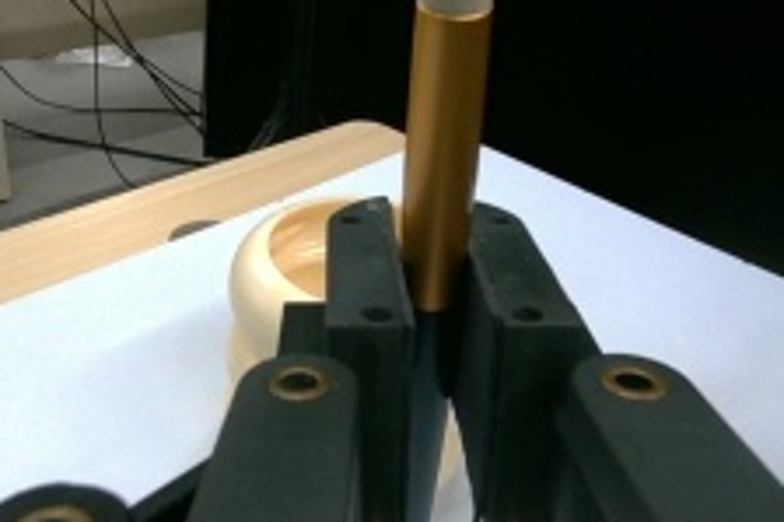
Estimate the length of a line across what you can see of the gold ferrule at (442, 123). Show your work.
True span ≈ 3.6 cm
Edge pixels: (425, 310), (453, 20)
Span in the image = √((453 - 425)² + (310 - 20)²) = 291 px
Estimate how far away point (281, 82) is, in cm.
153.9
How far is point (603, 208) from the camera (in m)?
0.557
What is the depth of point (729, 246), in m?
1.020
